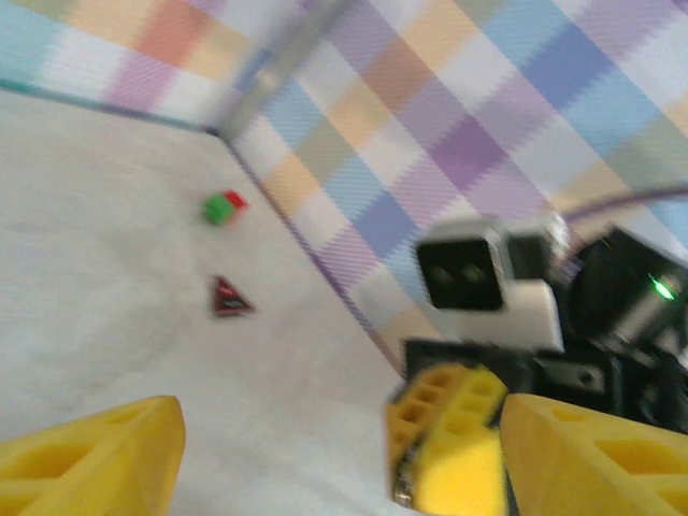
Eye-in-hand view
what depth is pixel x=371, y=371 at
Round it.
Answer: Approximately 62 cm.
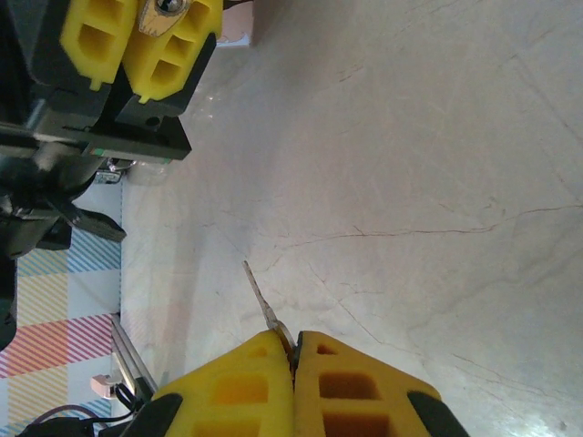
what depth is pixel x=540, y=194 at
Round it.
Answer: Approximately 11 cm.
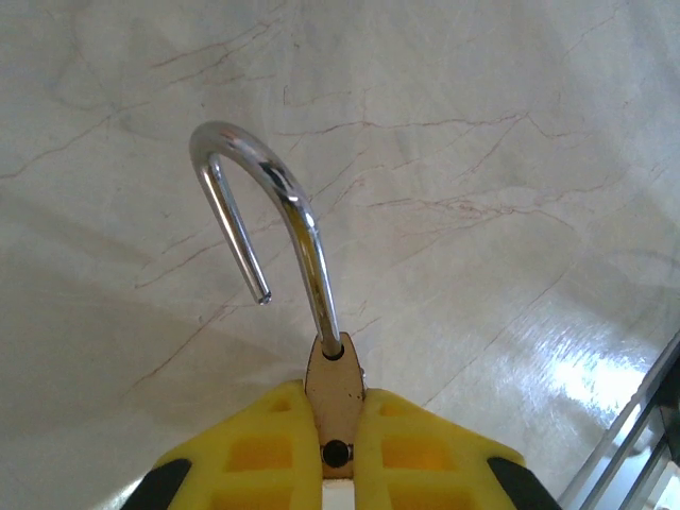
what depth is pixel x=505, y=39 at
Round it.
Answer: Approximately 15 cm.
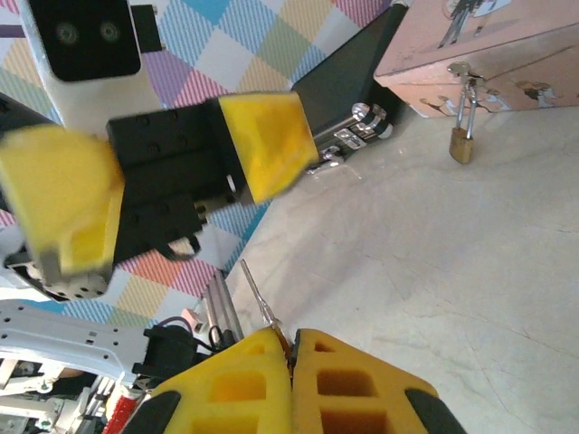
what depth is the pink tin at x=507, y=54 at
Round it.
Answer: Approximately 27 cm.
